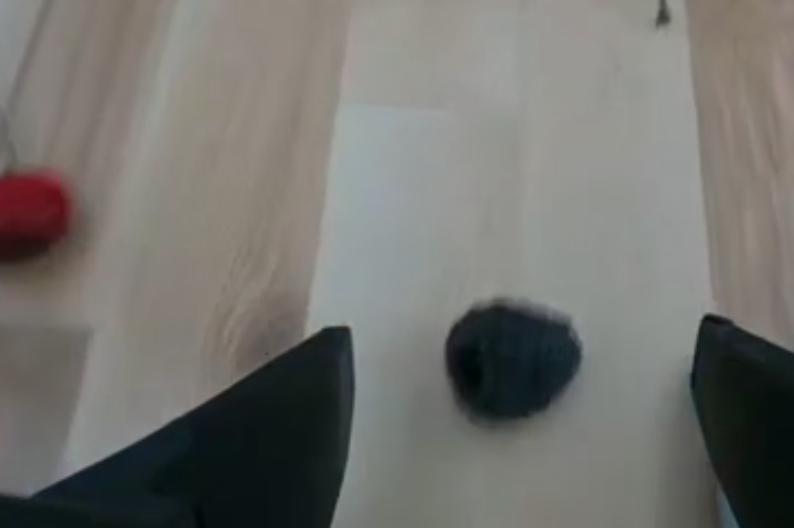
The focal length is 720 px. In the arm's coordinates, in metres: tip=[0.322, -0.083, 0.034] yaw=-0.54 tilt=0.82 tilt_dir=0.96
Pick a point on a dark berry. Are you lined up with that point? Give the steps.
Dark berry: pixel (513, 356)
Where the gripper would land, going straight down: (494, 401)
Offset right in the picture ≈ 0.003 m
Offset up in the picture ≈ 0.007 m
Picture right, in the arm's axes = (cos(yaw), sin(yaw)) = (cos(-0.54), sin(-0.54)) = (0.858, -0.514)
Picture up, in the arm's axes = (-sin(yaw), cos(yaw)) = (0.514, 0.858)
Move = offset right × picture right + offset up × picture up = 0.003 × (0.858, -0.514) + 0.007 × (0.514, 0.858) = (0.006, 0.004) m
Target = tip + move = (0.322, -0.083) + (0.006, 0.004) = (0.328, -0.079) m
Distance to move = √(0.006² + 0.004²) = 0.007 m
Lined up (within 0.02 m)? 0.007 < 0.02, so yes
